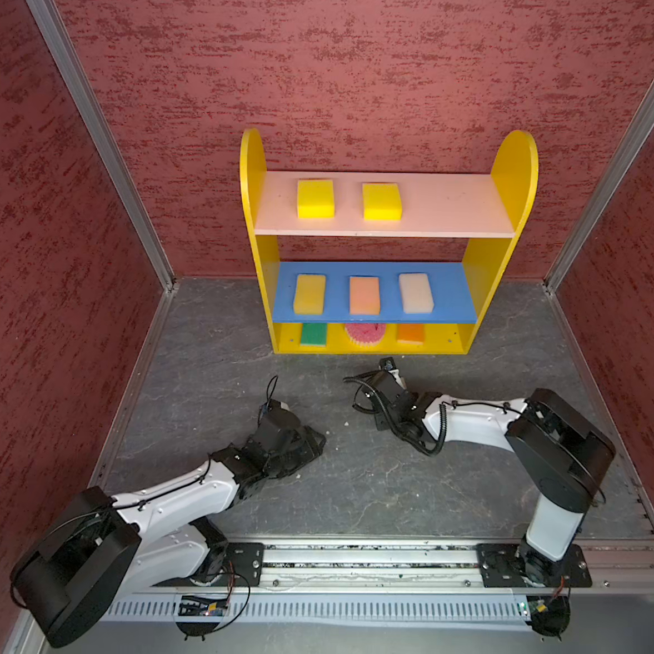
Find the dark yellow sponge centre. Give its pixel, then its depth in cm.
(309, 296), 98.0 cm
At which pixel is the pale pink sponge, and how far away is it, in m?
(417, 291), 0.991 m
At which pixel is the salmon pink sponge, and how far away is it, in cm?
(364, 291), 98.3 cm
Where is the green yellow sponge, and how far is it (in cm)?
(313, 334), 107.1 cm
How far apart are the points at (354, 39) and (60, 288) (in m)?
0.754
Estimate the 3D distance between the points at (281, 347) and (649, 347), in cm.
85.7
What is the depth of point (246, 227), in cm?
74.8
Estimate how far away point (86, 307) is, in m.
0.885
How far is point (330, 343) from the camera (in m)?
1.076
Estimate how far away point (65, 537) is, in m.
0.432
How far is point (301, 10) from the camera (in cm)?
73.5
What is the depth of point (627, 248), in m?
0.962
